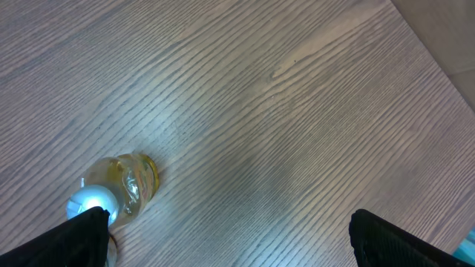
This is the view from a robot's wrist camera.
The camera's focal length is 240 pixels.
1. How far to the left or right of where the gripper is pointing is the bottle at x=119, y=181? A rough figure will do. Reply in plain English.
Centering the tool tip on the bottle at x=119, y=181 calls for a sideways translation of 9 centimetres left.
2. How far should the end effector advance along its axis to be level with the bottle at x=119, y=181? A rough figure will do. Reply in plain English.
The remaining forward travel before the fingers are even with the bottle at x=119, y=181 is 8 centimetres.
